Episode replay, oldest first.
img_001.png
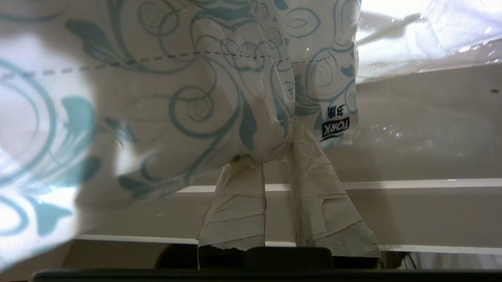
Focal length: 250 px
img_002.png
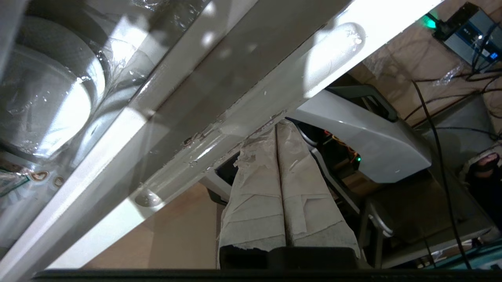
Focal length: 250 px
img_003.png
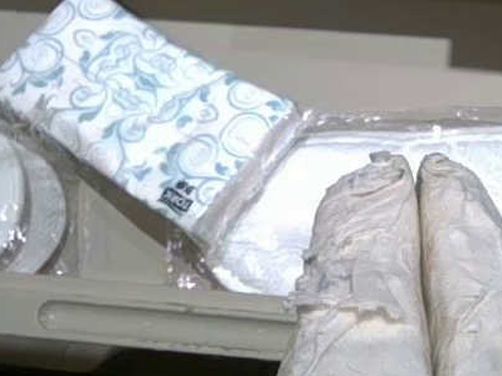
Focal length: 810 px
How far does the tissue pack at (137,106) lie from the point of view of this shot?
approximately 20.1 in

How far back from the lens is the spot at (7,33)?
approximately 23.3 in

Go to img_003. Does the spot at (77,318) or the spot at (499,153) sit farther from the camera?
the spot at (499,153)

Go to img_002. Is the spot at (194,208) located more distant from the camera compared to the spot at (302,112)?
yes

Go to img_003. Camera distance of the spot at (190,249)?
approximately 19.9 in

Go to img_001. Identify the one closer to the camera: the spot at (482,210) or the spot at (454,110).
the spot at (482,210)

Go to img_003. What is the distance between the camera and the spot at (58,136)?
approximately 20.2 in

